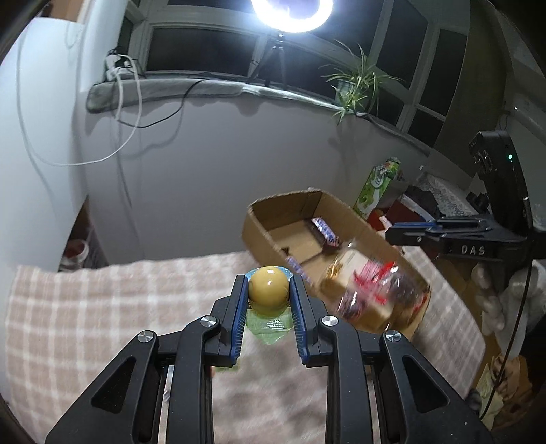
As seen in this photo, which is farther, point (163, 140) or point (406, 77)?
point (406, 77)

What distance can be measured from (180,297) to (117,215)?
20.63 inches

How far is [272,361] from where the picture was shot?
181 millimetres

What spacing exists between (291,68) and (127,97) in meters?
1.09

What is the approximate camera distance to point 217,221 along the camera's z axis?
0.72m

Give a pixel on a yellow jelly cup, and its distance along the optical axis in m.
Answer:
[267, 290], 0.110 m

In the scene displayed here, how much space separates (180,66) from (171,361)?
51.81 inches

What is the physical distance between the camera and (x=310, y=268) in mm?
286

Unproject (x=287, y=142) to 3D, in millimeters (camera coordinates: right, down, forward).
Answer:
(56, -260, 611)

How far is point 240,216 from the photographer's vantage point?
73.8 centimetres

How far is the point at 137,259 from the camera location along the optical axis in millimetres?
686

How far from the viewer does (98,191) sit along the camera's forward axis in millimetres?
465

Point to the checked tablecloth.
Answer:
[85, 301]

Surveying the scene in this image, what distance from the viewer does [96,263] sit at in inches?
20.87

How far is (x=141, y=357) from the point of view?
0.05m

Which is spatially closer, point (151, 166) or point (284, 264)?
point (284, 264)

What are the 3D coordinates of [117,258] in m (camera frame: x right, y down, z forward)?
(-0.578, 0.118, 0.644)

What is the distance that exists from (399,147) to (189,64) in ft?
3.90

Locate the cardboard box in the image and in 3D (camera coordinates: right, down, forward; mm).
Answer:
[263, 236], at (-7, 10, 234)

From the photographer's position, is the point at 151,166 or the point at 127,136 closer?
the point at 127,136
